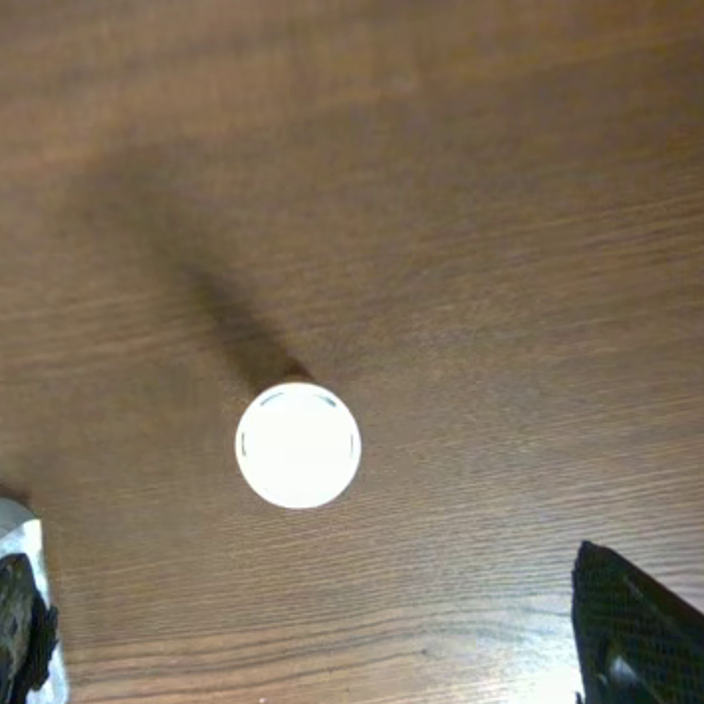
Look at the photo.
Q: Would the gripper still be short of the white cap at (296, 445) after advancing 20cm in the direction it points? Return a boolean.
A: False
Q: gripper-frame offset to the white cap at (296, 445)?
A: 0.4cm to the right, 2.6cm down and 8.1cm forward
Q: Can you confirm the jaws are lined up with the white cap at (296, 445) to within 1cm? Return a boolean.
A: False
